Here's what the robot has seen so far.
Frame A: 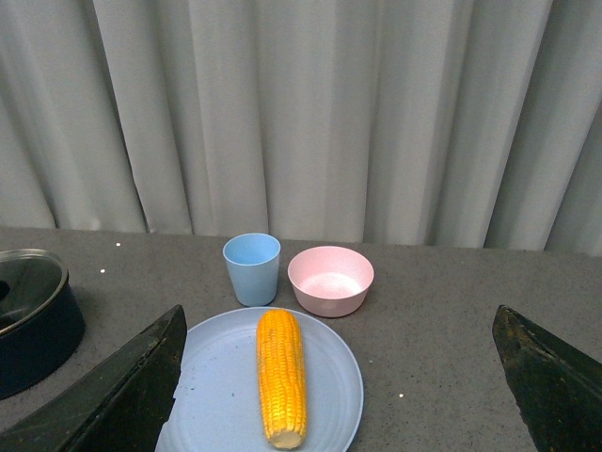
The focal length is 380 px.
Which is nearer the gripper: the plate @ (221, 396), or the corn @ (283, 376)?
corn

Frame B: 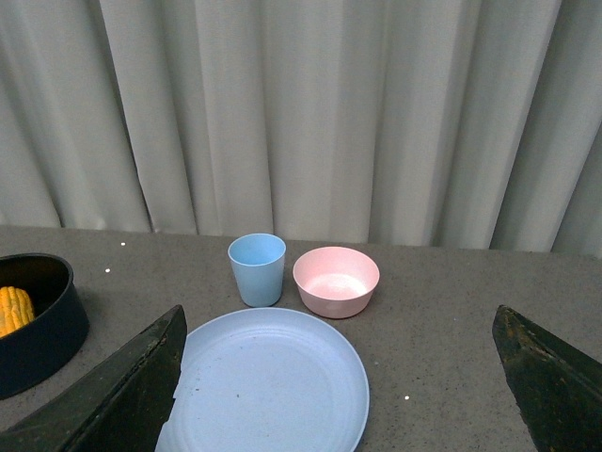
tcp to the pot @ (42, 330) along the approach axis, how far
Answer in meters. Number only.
0.222

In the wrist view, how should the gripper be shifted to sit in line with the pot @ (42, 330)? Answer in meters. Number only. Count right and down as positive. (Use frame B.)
(-0.294, +0.230)

